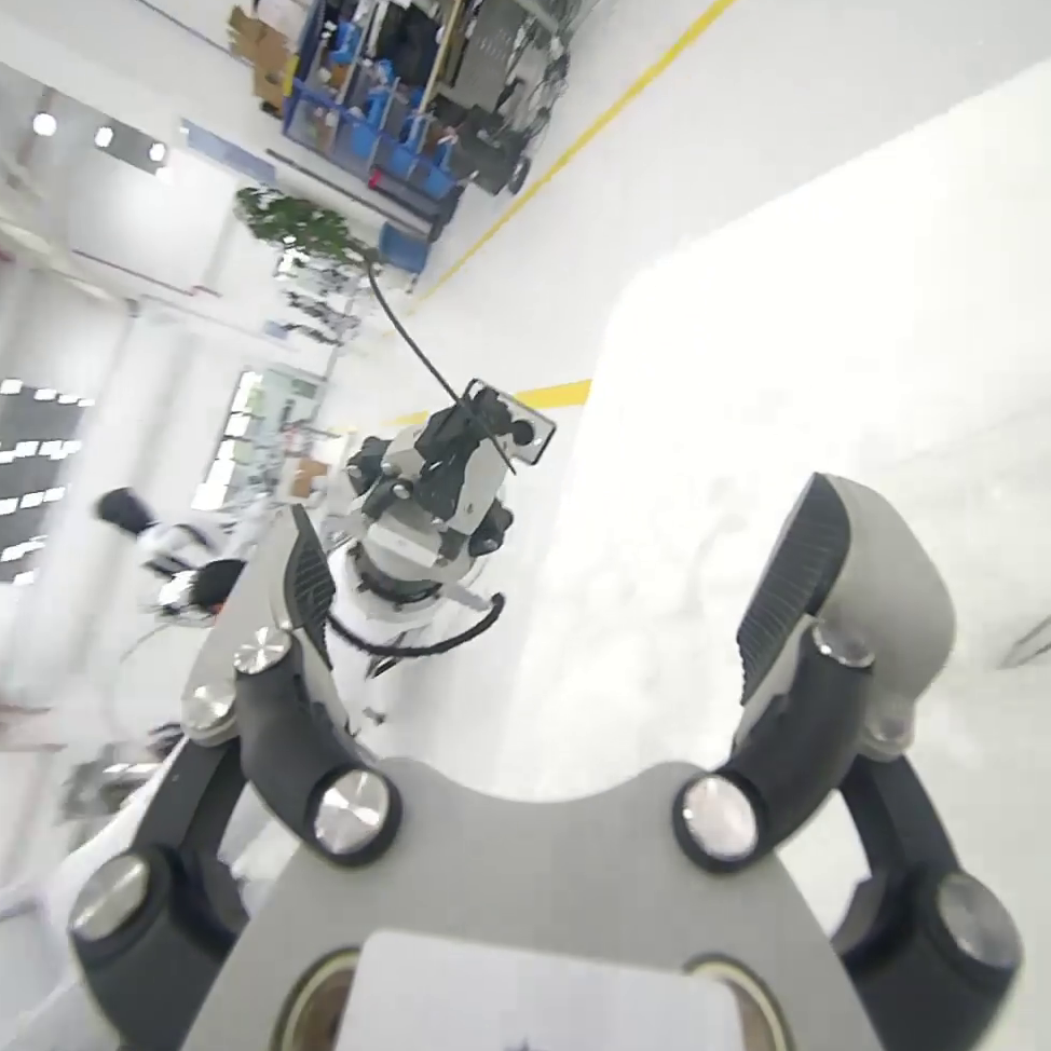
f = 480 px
| the leafy plant near 302,228 measured width (cm) | 57 |
